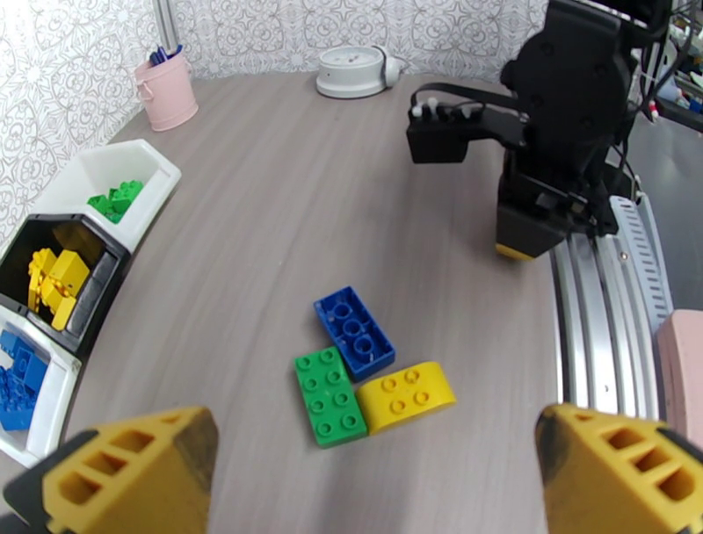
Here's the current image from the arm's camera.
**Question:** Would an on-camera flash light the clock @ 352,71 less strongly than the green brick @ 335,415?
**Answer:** Yes

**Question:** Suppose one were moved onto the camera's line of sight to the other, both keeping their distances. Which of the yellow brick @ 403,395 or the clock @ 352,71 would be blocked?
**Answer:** The clock

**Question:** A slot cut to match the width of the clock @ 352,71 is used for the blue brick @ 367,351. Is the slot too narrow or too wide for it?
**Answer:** Too wide

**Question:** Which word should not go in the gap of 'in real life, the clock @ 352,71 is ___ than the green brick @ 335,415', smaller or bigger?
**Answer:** Smaller

